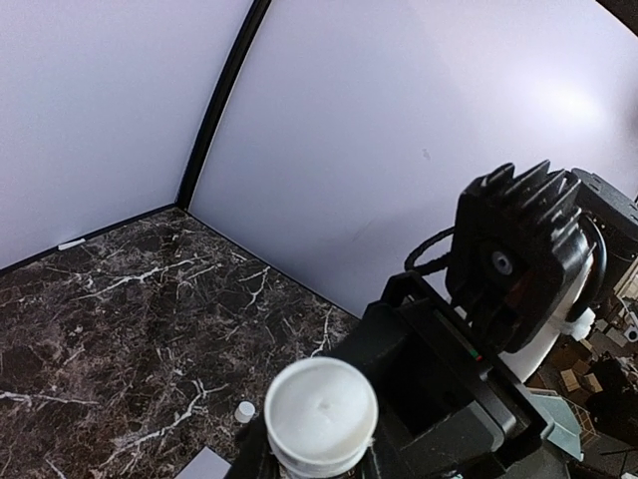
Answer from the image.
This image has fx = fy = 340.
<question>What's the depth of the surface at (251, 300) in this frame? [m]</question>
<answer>It's 0.667 m away.</answer>
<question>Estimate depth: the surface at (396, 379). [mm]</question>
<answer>147 mm from the camera.</answer>
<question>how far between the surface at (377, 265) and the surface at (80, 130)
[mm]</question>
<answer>They're about 683 mm apart.</answer>
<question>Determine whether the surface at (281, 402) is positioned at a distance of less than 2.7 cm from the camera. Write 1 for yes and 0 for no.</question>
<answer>0</answer>
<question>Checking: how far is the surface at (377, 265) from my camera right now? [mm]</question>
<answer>Depth: 796 mm.</answer>
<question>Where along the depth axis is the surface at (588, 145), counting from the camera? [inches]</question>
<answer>21.8 in from the camera.</answer>
